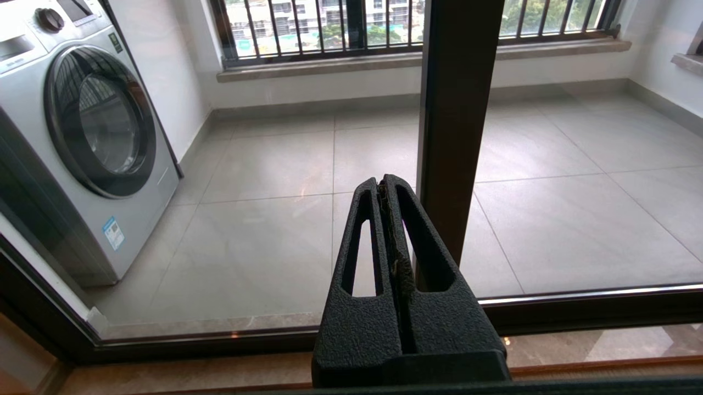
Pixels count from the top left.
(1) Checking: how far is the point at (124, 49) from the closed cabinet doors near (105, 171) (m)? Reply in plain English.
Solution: I can't spot any closed cabinet doors.
(2) Find the distance between the dark upright stile near (456, 109) and the camera. I need it in m. Reply in plain English.
Solution: The camera's distance to the dark upright stile near (456, 109) comes out to 0.55 meters.
